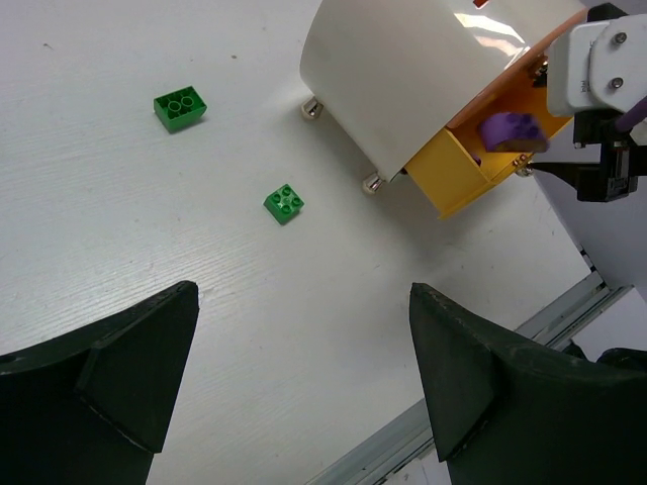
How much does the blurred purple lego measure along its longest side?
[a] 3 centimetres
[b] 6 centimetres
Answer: b
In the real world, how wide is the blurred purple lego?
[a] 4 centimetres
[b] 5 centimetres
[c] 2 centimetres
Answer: a
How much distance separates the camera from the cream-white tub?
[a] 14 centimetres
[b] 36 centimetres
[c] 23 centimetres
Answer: b
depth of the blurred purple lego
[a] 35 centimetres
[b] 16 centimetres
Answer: a
